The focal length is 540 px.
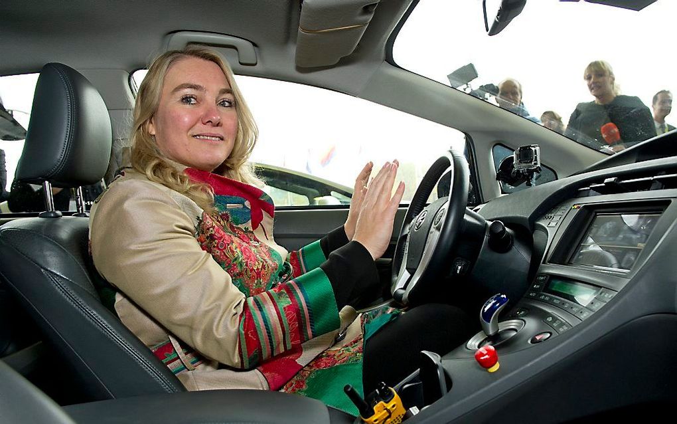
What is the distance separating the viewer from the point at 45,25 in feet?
6.12

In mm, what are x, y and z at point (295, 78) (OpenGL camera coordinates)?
(-179, 547, -2238)

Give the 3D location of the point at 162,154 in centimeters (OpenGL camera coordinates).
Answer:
(-46, 15, -142)

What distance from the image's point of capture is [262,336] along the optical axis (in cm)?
105

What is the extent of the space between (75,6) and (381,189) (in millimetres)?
1274

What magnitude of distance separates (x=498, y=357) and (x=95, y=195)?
1838 millimetres

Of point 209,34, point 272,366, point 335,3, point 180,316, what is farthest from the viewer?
point 209,34

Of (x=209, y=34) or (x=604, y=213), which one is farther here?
(x=209, y=34)

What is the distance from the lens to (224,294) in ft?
3.43

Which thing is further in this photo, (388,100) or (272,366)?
(388,100)

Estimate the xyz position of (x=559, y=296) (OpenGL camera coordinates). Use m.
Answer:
(0.44, -0.17, -1.09)

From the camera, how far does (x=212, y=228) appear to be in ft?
4.08

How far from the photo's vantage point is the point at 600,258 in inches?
43.0

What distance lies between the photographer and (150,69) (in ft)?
4.84

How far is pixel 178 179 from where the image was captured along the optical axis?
130cm

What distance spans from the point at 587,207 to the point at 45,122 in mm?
1279

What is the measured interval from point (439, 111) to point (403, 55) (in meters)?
0.26

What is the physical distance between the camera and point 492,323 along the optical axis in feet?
3.53

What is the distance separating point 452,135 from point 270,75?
79cm

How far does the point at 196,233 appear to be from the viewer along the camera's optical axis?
1.20 meters

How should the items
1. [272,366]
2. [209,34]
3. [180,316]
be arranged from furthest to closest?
[209,34] → [272,366] → [180,316]

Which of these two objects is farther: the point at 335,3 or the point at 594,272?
the point at 335,3

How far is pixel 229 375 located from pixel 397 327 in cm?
49
